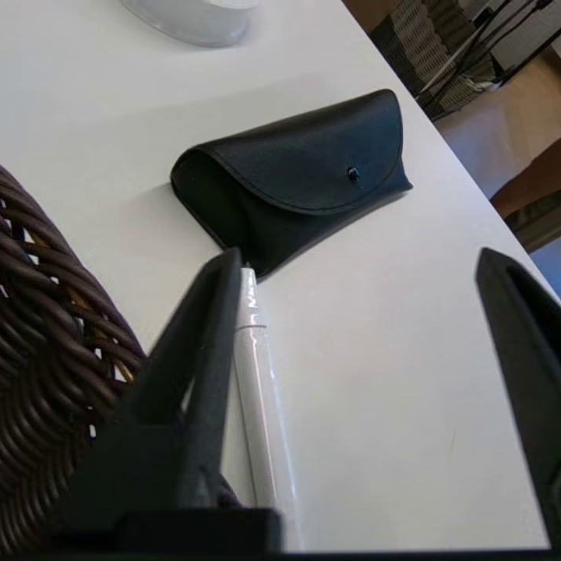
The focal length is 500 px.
Q1. If you stretched a string from the black marker located at (259, 397) straight to the black pouch located at (297, 176), how long would it be, in cm?
A1. 12.0 cm

Q2. the black pouch, width
Use cm.
A2. 7.3 cm

